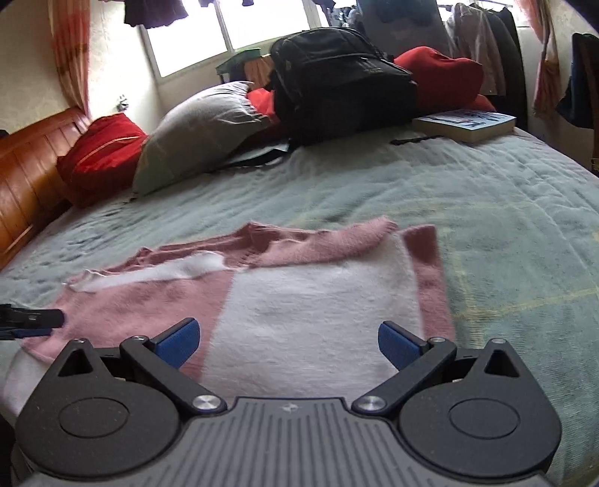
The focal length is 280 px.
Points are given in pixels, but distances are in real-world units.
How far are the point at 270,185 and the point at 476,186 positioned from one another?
12.84 inches

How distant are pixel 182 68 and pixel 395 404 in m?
2.95

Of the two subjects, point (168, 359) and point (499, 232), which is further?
point (499, 232)

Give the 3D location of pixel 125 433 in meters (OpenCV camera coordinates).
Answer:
(-0.035, 0.037, 0.042)

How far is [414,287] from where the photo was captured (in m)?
0.17

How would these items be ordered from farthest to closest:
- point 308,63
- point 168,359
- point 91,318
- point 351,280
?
point 308,63 → point 91,318 → point 351,280 → point 168,359

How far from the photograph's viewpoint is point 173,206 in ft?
1.75

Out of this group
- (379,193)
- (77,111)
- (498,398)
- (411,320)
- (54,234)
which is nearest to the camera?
(498,398)

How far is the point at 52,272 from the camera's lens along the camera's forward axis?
44.7 cm

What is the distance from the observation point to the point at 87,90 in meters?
1.19

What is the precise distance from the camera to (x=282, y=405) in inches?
2.32

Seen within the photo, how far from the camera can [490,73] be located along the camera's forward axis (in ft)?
3.62

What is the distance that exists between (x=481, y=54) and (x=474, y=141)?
1.40m

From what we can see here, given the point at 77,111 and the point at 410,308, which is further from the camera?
the point at 77,111

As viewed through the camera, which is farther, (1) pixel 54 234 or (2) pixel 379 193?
(1) pixel 54 234

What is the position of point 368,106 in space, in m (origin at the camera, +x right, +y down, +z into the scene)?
(0.176, -0.339, 0.546)

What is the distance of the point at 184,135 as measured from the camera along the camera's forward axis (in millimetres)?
679

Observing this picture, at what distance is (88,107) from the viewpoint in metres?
1.24

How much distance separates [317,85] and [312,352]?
55.3cm

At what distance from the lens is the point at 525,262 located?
0.19m

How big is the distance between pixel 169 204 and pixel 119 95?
1.97 metres

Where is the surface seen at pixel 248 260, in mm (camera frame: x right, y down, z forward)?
(-42, 2, 279)

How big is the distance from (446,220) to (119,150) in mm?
1185
